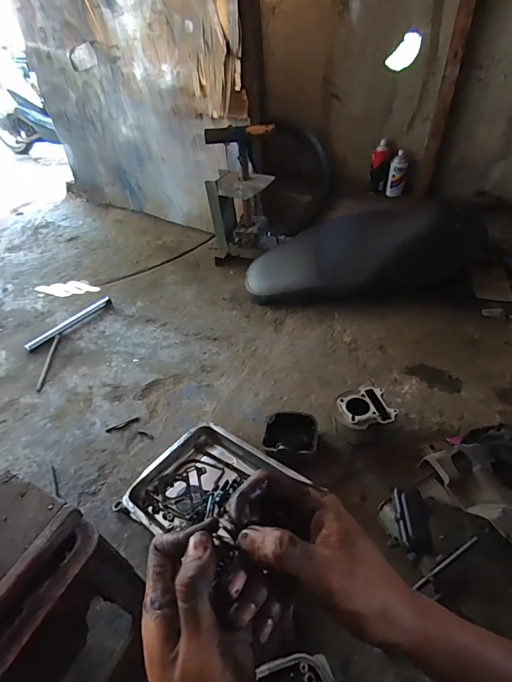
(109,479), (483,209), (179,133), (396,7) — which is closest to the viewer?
(109,479)

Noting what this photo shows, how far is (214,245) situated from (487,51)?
1111 millimetres

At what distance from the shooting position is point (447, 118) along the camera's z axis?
1251 millimetres

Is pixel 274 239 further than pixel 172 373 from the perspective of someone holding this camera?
Yes

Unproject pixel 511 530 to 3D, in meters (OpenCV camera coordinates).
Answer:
(0.410, 0.304, 0.615)

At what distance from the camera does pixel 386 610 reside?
9.55 inches

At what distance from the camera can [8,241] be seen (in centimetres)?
199.7

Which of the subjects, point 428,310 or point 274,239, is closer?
point 428,310

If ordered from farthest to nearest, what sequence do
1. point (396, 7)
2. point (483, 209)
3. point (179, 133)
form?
point (179, 133) > point (483, 209) > point (396, 7)

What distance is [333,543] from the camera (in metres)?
0.257

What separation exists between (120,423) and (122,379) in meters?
0.166

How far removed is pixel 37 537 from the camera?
52.0 centimetres

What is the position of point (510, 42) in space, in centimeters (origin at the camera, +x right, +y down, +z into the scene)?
(72.0, -84.5, 108.3)

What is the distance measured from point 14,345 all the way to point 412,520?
134.4cm

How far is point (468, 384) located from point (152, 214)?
1.610m

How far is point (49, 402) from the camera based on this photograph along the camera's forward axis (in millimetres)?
1133

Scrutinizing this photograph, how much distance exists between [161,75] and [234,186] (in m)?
0.525

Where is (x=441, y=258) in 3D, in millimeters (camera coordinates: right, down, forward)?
(565, -252, 1162)

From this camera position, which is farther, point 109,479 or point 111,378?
point 111,378

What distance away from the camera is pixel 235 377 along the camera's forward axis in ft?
3.669

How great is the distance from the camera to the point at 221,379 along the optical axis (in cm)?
112.8

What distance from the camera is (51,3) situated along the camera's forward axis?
1.484 m

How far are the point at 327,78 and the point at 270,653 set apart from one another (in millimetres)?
1641
